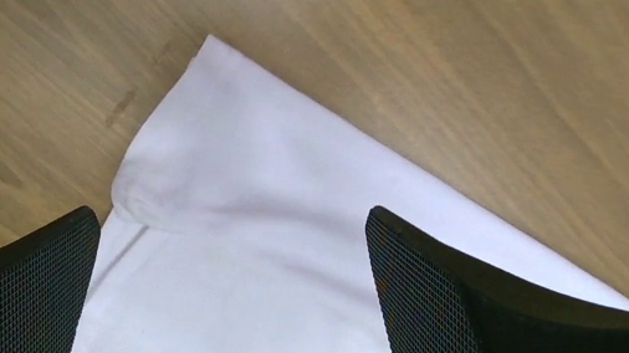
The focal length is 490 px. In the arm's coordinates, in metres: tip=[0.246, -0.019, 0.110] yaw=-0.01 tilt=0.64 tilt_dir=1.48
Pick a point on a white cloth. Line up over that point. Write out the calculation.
White cloth: at (230, 327)
Spot straight below the gripper: (226, 149)
Error right in the image ≈ 0.001 m
Error up in the image ≈ -0.102 m
Image right, in the arm's axes = (cos(yaw), sin(yaw)) = (cos(-0.01), sin(-0.01)) = (1.000, -0.010)
Image up, in the arm's axes = (-sin(yaw), cos(yaw)) = (0.010, 1.000)
Move = error right × image right + error up × image up = 0.001 × (1.000, -0.010) + (-0.102) × (0.010, 1.000) = (0.000, -0.102) m
New position = tip + move = (0.246, -0.019) + (0.000, -0.102) = (0.246, -0.121) m
Distance to move = √(0.000² + (-0.102)²) = 0.102 m
Already lined up (within 0.02 m)? 0.102 ≥ 0.02, so no
